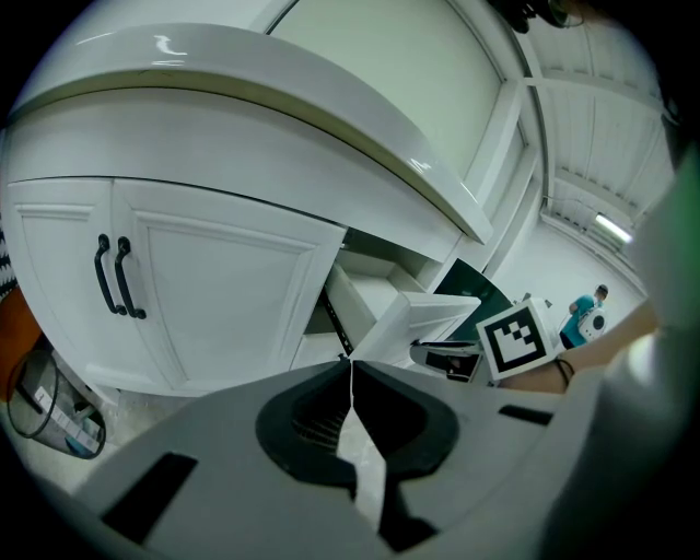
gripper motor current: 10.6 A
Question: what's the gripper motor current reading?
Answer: 10.6 A

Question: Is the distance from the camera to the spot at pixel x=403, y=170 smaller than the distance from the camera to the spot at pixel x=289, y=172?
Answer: no

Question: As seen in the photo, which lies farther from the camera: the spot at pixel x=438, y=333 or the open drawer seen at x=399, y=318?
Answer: the spot at pixel x=438, y=333

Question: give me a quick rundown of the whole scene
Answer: A fisheye view from a gripper looks at a white cabinet with paneled doors, black handles and a drawer pulled open. A mesh bin sits on the floor at left, and at right there's an arm near a cube with a black and white marker. A person in a teal top is in the background under a white ceiling.

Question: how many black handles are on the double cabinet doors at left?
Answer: There are two black handles on those doors.

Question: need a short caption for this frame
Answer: Wrist-cam view of a white cabinet with a drawer open

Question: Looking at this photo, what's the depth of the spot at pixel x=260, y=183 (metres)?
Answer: 0.146 meters

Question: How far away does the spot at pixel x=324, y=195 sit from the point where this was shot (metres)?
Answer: 0.183 meters

